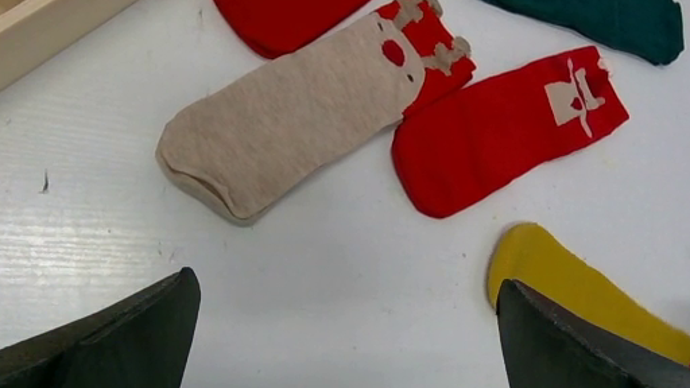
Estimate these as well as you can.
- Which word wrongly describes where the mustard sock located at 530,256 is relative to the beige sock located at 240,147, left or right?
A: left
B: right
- A
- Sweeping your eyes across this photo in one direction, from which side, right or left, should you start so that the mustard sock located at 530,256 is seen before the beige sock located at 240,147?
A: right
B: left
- A
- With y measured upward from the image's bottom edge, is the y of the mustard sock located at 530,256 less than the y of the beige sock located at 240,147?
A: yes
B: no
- A
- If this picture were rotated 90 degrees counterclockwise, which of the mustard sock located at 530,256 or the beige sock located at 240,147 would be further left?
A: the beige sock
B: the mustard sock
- A
